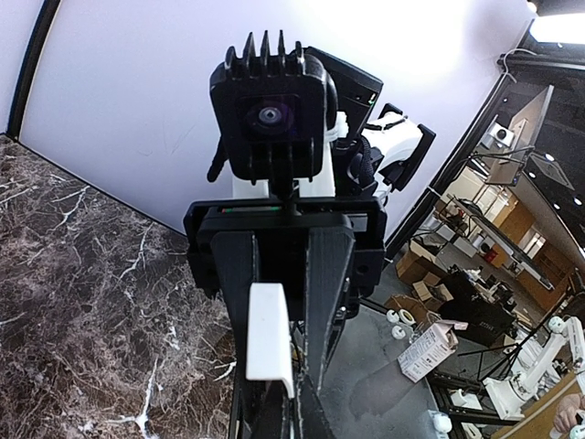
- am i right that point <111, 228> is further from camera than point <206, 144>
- Nope
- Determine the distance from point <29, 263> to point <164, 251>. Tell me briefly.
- About 26.6 centimeters.
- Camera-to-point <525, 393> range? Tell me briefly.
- Somewhere near 62.2 centimeters.
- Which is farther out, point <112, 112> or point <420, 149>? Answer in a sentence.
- I think point <112, 112>.
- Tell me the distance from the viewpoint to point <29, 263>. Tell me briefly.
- Looks like 36.1 centimeters.
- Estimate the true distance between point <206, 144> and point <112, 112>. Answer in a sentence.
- The distance is about 23.8 centimeters.
